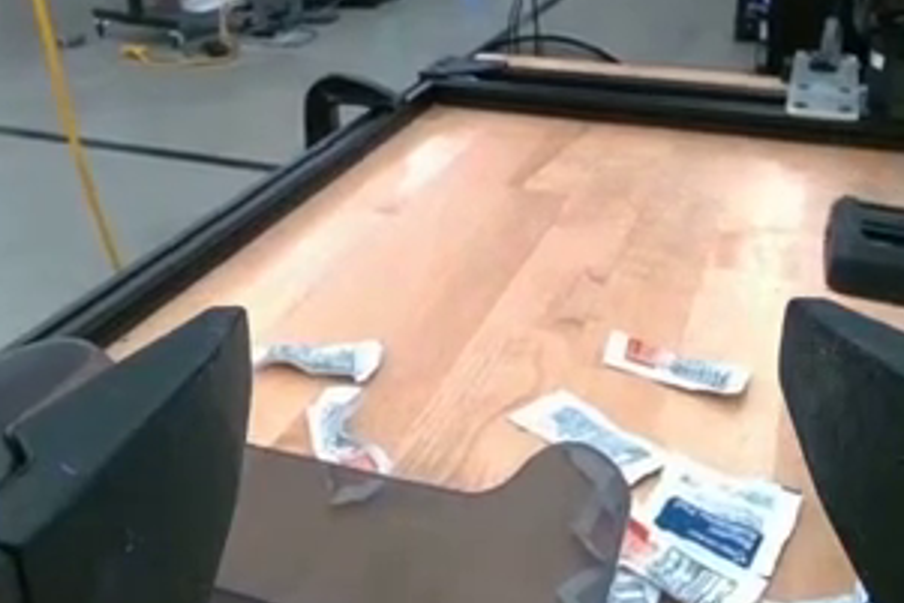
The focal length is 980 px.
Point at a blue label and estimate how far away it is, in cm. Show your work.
Location: (707, 529)
Edges: (660, 507), (754, 548)
Size in pixels = √((754 − 660)² + (548 − 507)²) = 103 px
Real size ≈ 3.3 cm
Distance from the camera = focal length × real size ÷ size in pixels = 980 × 3.3 ÷ 103 = 31.4 cm
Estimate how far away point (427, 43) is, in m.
4.385
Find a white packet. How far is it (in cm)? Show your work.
Location: (554, 415)
Edges: (531, 403), (656, 469)
Size in pixels = √((656 − 531)² + (469 − 403)²) = 141 px
Real size ≈ 5.9 cm
Distance from the camera = focal length × real size ÷ size in pixels = 980 × 5.9 ÷ 141 = 41.0 cm
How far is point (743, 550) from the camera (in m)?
0.324
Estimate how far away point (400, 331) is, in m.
0.468
